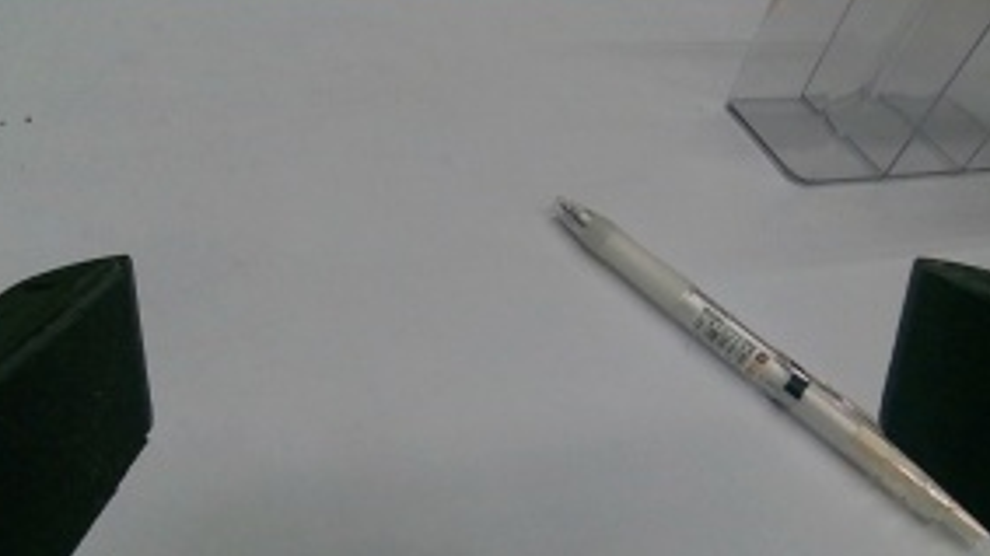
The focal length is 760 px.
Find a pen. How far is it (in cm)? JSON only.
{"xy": [753, 365], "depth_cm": 21.5}
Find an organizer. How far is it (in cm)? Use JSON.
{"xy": [928, 36], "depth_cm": 25.4}
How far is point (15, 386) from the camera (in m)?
0.064
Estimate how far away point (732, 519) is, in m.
0.187
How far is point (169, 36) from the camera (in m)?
0.302
